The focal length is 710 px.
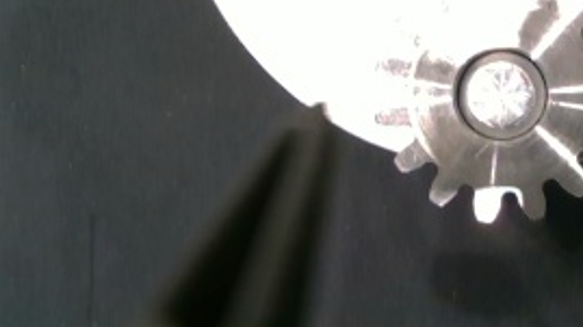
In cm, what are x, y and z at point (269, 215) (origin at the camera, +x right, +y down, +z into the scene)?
(-0.2, 0.7, 9.7)

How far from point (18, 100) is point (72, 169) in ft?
0.069

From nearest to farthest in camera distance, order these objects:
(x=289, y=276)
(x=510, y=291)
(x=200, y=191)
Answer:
(x=289, y=276) < (x=510, y=291) < (x=200, y=191)

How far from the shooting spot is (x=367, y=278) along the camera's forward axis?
0.519ft

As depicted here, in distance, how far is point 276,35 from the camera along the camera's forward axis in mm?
158

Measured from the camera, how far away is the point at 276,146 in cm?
11.1

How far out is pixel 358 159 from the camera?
15.5 centimetres

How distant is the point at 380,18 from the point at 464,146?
1.92 inches

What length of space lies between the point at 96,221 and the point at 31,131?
0.027m

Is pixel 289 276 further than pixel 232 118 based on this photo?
No

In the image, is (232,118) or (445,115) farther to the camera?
(232,118)

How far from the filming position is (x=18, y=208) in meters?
0.185

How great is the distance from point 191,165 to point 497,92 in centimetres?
8.2

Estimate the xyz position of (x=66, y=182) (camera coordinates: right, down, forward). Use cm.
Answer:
(-5.1, 0.4, 18.0)

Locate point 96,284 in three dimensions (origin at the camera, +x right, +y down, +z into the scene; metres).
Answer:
(-0.044, 0.028, 0.180)

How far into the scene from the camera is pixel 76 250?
18.1 centimetres

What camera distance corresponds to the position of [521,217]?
146 mm

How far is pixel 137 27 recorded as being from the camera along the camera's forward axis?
0.170m

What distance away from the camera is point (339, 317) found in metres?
0.161

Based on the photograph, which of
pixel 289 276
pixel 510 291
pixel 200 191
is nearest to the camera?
pixel 289 276

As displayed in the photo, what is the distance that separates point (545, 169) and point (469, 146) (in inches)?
0.50

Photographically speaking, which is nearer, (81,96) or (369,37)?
(369,37)

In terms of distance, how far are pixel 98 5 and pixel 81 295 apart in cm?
6.8
